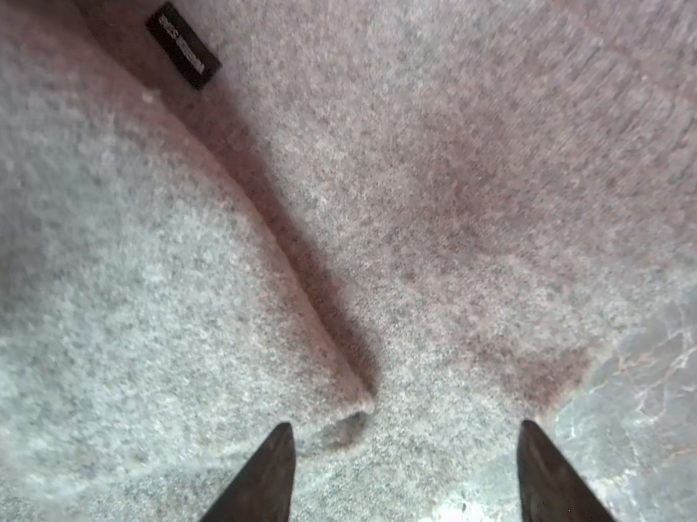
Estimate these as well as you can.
Which vertical adjustment, up or down in the camera picture, aims the jaws straight at the small black label near <184, 46>? Up, in its own frame.
From the jaws, how far left or right is the small black label near <184, 46> (mm)? Roughly is fine. Looks like 100 millimetres to the left.
After going 200 millimetres forward, am I still short of the small black label near <184, 46>? True or false? false
